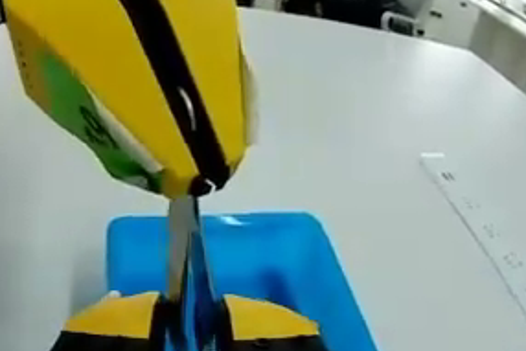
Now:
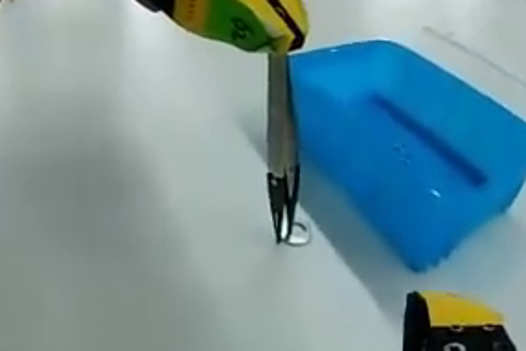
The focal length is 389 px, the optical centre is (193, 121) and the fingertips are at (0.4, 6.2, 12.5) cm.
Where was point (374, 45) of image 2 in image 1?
[290, 217]
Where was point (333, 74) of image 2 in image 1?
[230, 247]
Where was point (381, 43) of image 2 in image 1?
[301, 215]
